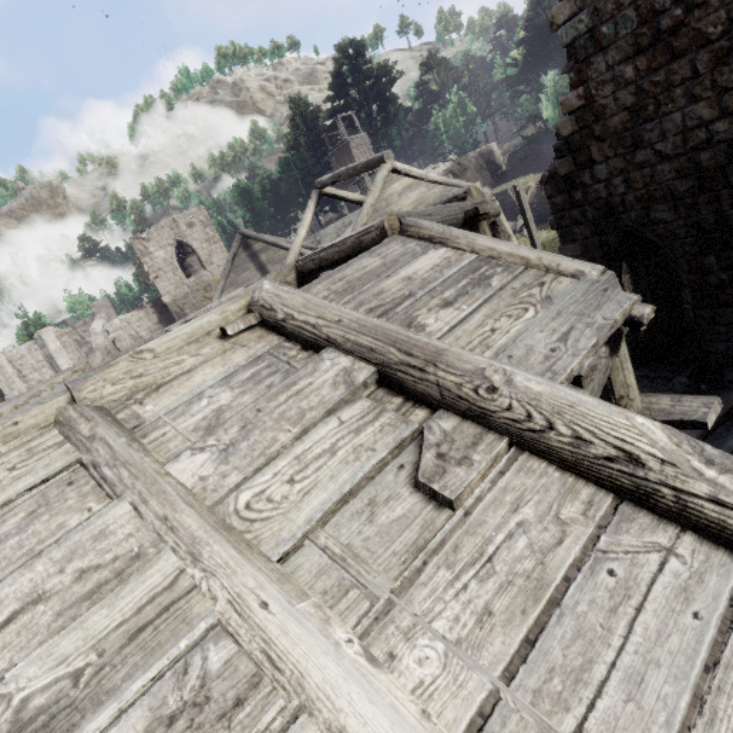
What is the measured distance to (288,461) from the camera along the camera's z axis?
309 cm

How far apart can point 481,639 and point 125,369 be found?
3.43m

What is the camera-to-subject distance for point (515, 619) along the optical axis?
227 centimetres

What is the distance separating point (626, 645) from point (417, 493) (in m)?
1.29

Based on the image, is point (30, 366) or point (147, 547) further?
point (30, 366)

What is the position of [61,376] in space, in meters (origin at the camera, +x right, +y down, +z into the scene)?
(-3.33, 0.11, 4.73)

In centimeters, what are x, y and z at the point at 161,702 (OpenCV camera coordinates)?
(-99, 163, 204)

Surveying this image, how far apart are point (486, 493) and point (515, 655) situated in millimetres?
932

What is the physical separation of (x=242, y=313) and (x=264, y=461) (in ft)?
6.77

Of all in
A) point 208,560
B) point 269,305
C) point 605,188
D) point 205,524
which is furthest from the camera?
point 605,188

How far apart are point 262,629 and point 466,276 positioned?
4094mm

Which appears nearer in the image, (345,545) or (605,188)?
(345,545)

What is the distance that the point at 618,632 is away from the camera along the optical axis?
2.21 metres

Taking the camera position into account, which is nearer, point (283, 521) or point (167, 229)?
point (283, 521)

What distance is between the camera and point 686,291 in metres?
11.0

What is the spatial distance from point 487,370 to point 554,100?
4006cm

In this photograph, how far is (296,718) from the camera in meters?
1.96

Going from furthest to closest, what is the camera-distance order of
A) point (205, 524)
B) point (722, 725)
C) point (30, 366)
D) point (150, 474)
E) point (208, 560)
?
point (30, 366), point (150, 474), point (205, 524), point (208, 560), point (722, 725)

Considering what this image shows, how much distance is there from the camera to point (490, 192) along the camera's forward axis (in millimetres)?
20077

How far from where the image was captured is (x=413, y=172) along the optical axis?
17439 millimetres

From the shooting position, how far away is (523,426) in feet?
10.2

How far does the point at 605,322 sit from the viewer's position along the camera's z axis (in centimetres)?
429

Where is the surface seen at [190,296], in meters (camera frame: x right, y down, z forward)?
(-13.52, -5.26, 34.22)
